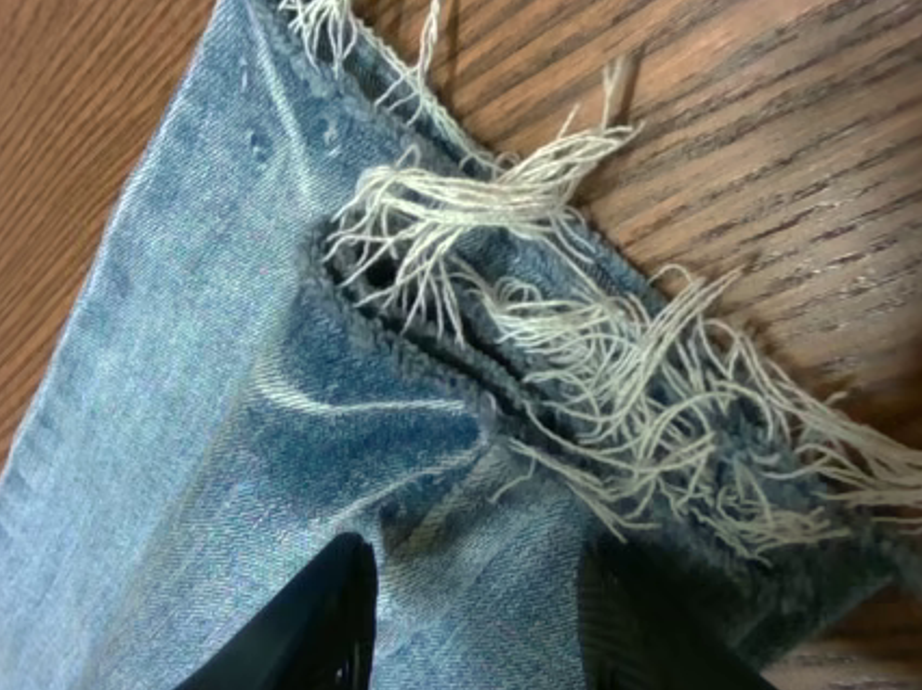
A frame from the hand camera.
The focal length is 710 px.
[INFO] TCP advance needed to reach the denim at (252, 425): 1in
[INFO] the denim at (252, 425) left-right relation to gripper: Left
